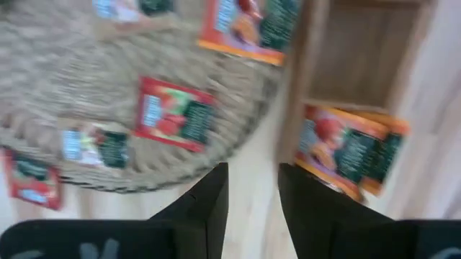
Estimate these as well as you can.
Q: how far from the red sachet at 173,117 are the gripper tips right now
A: approximately 0.147 m
